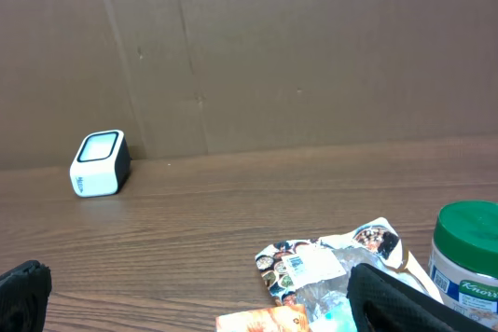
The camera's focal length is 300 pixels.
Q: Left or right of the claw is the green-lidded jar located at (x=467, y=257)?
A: right
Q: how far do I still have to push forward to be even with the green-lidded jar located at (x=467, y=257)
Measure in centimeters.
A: about 10.2 cm
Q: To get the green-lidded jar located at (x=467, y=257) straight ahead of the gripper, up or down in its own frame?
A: down
